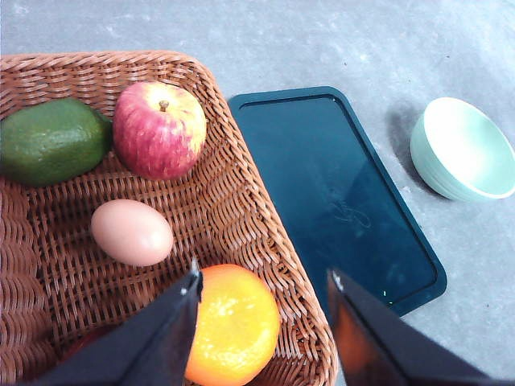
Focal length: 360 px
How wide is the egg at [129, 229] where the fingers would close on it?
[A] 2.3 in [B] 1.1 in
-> A
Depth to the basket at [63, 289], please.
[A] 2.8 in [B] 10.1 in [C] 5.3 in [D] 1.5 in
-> B
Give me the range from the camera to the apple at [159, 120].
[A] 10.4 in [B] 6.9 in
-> A
